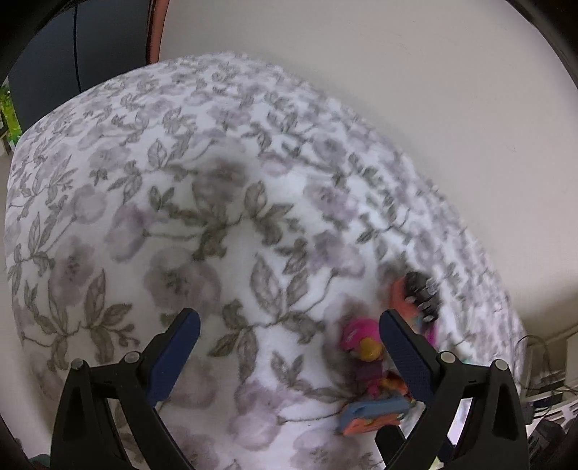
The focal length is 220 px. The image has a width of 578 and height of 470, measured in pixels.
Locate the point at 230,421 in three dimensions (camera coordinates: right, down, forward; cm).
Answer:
(-4.7, 14.0, 13.6)

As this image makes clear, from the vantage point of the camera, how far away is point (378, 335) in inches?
6.70

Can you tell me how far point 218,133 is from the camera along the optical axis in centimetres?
26.9

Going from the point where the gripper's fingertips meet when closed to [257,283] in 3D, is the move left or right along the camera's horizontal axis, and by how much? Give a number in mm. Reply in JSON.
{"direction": "left", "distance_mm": 28}

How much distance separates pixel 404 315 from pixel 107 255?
30.8cm

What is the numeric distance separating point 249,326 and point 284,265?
0.217 feet

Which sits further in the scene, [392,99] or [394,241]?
[392,99]

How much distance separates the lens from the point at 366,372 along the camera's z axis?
0.167 meters

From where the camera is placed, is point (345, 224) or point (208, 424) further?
point (345, 224)

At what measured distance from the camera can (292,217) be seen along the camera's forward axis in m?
0.239

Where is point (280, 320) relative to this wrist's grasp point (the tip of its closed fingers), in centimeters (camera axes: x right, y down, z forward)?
(-0.7, 2.8, 5.7)

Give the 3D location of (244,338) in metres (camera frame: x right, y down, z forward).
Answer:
(-0.036, 0.074, 0.172)

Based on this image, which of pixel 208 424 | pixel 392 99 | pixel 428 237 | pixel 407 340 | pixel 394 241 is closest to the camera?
pixel 407 340

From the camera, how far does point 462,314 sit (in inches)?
10.19

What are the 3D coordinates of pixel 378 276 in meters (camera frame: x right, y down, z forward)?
(0.104, 0.032, 0.240)

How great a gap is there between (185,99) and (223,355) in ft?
1.277

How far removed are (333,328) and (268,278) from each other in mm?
77

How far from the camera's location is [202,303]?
173mm

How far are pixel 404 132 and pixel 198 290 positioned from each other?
484 millimetres

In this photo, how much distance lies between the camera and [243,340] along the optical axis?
17.0cm

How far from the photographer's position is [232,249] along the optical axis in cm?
20.3

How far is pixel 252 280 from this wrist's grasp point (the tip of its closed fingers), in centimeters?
7.3

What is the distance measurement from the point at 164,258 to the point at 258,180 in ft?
0.446

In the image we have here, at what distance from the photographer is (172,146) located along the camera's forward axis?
23.7 cm

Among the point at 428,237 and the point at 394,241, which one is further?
the point at 428,237

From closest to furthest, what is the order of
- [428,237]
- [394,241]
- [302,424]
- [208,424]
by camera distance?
[208,424], [302,424], [394,241], [428,237]

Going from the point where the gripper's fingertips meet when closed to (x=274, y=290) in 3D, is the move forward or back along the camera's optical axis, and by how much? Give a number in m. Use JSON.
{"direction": "forward", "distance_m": 0.068}
